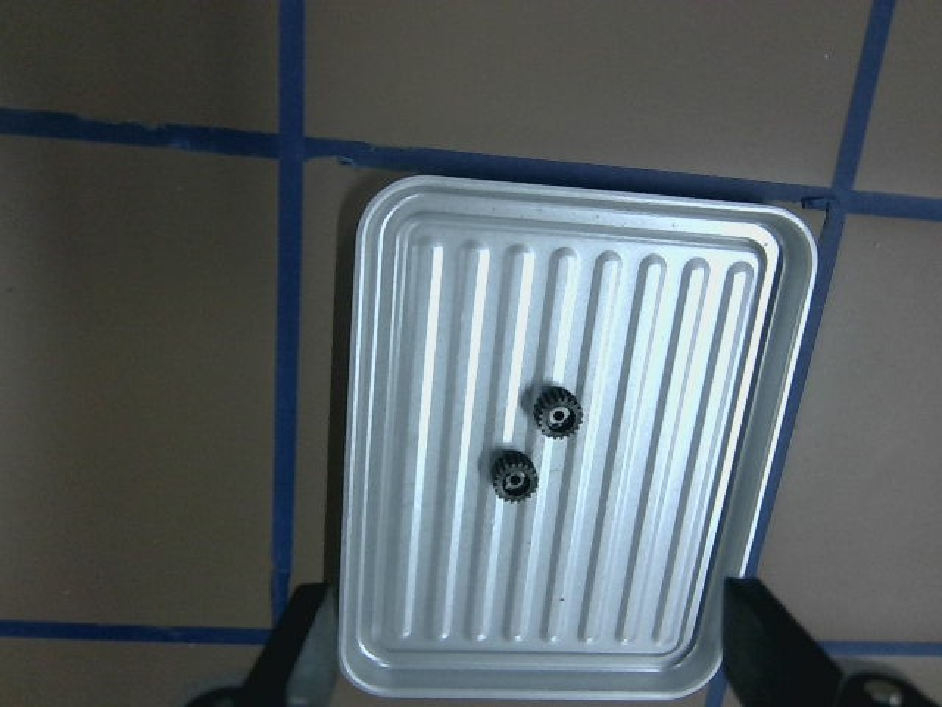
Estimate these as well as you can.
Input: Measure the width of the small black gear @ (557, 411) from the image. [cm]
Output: 2.1 centimetres.
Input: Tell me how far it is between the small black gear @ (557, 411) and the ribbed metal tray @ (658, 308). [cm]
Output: 6.5 centimetres.
